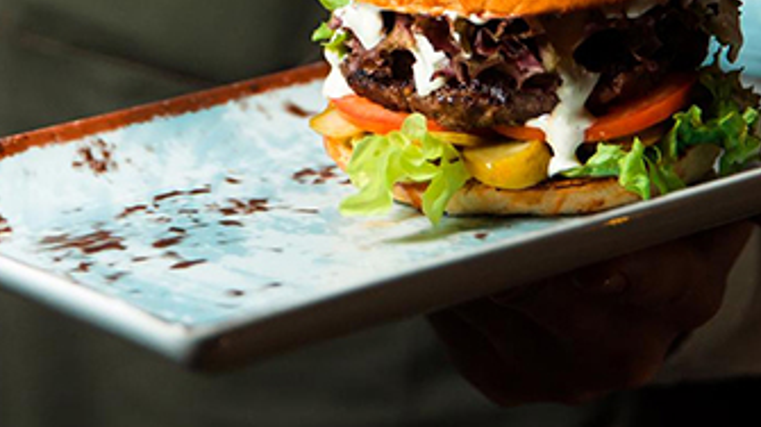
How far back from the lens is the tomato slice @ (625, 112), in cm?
roughly 76.4 centimetres
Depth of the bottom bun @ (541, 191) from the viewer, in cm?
roughly 76.4 centimetres
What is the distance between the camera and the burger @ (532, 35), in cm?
roughly 76.8 centimetres
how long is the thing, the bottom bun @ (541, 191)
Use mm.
roughly 109 millimetres
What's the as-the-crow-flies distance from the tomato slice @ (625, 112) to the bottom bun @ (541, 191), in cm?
roughly 3.4 centimetres
